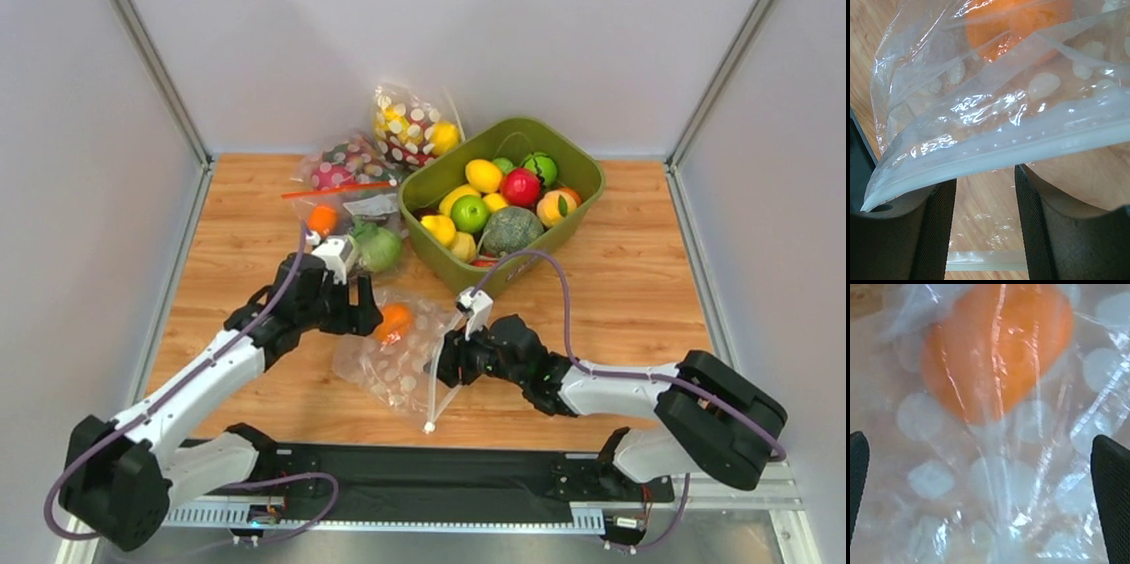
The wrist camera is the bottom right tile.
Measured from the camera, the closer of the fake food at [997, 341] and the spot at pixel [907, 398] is the fake food at [997, 341].
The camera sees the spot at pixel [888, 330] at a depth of 24 cm.
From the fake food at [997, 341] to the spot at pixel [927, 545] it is 14 cm.
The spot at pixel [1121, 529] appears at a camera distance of 12 cm.
